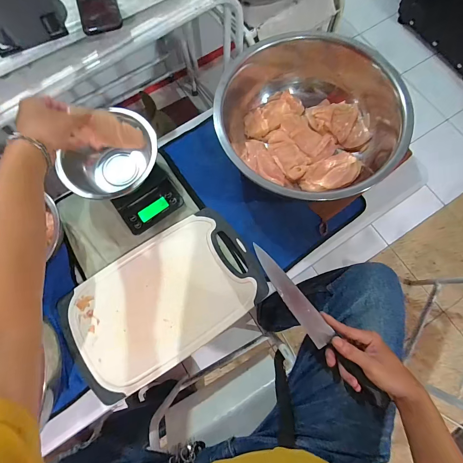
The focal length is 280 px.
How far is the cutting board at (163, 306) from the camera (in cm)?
55.4
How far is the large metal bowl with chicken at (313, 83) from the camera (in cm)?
57.0
